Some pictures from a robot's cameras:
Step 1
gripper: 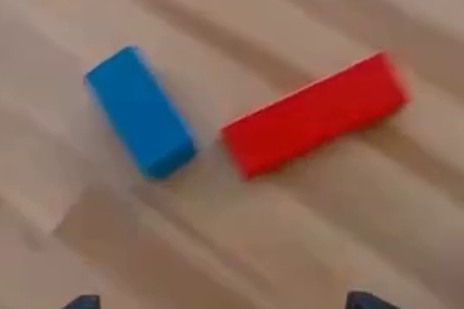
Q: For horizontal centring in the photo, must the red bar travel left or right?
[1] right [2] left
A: 2
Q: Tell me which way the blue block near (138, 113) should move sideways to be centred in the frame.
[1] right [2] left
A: 1
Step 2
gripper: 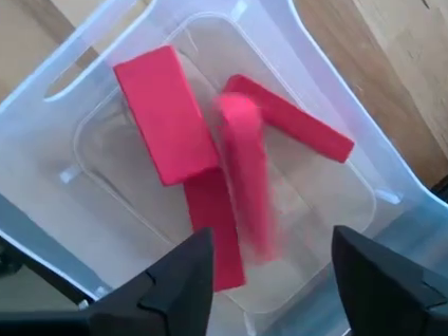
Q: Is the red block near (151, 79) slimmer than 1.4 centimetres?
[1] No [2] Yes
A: 1
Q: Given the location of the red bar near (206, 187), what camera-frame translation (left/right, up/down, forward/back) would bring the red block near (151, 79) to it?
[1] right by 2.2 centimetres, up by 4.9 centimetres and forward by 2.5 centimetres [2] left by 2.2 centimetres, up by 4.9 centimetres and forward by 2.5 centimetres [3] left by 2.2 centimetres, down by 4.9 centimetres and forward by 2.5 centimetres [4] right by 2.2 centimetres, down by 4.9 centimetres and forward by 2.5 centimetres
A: 4
